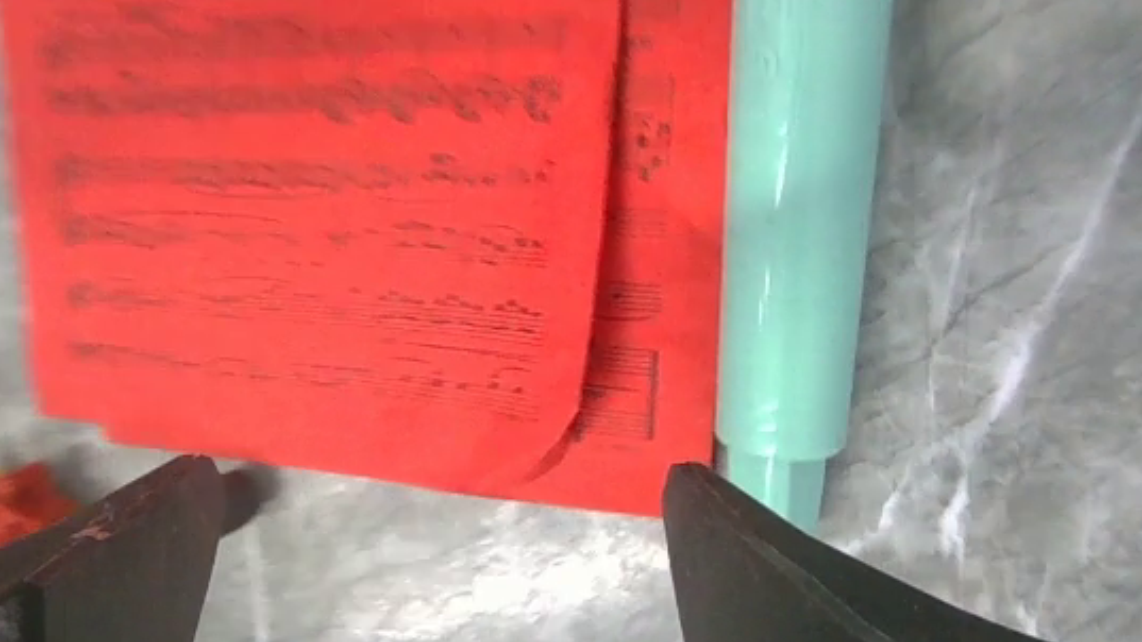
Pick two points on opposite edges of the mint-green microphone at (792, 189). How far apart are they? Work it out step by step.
Real size ≈ 3.1 cm
Opposite edges: (728, 187), (870, 192)
Size in pixels = √((870 − 728)² + (192 − 187)²) = 142 px
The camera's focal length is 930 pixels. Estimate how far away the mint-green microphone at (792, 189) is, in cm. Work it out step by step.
Depth = focal length × real size ÷ size in pixels = 930 × 3.1 ÷ 142 = 20.3 cm
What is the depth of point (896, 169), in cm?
22.5
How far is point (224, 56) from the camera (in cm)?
27.8
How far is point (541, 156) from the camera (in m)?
0.25
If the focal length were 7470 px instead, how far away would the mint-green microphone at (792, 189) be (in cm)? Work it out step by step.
Depth = focal length × real size ÷ size in pixels = 7470 × 3.1 ÷ 142 = 163.1 cm
